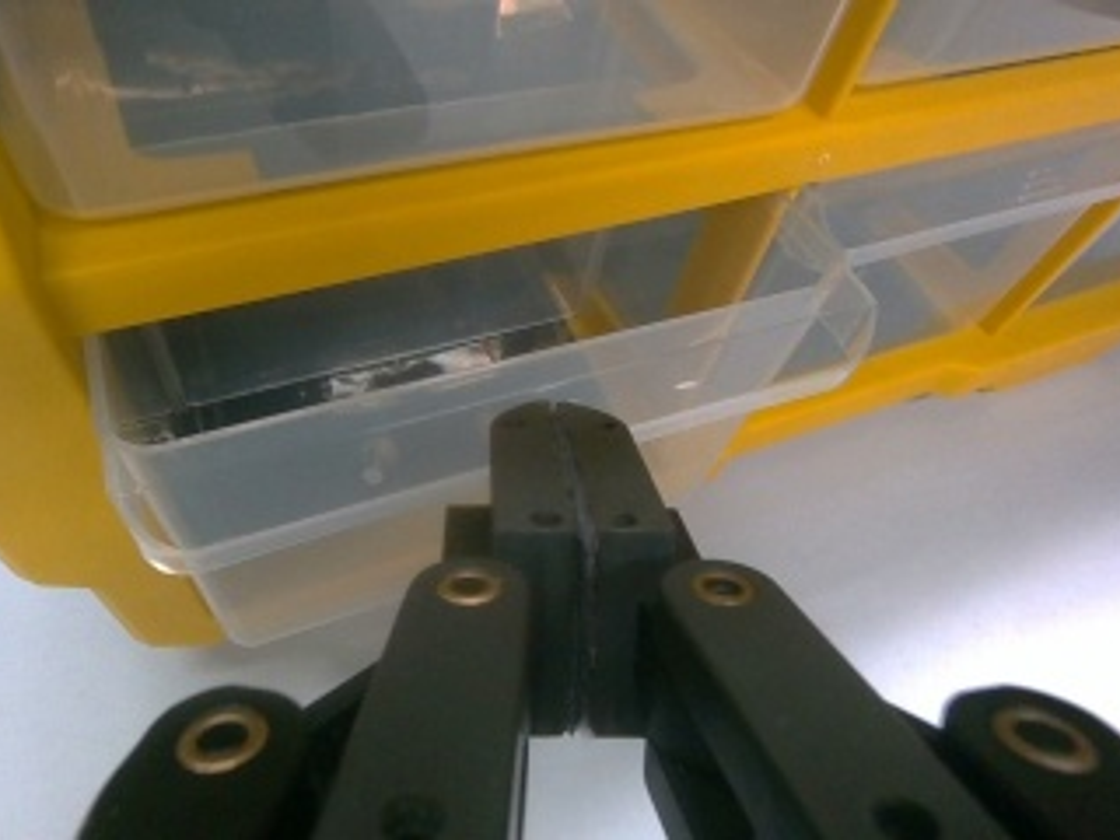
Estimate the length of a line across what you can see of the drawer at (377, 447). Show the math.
Physical size ≈ 11.6 cm
Opposite edges: (115, 502), (862, 346)
Apparent size = √((862 − 115)² + (502 − 346)²) = 763 px
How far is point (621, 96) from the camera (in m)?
0.107
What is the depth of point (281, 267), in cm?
10.1
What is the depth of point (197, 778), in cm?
5.3
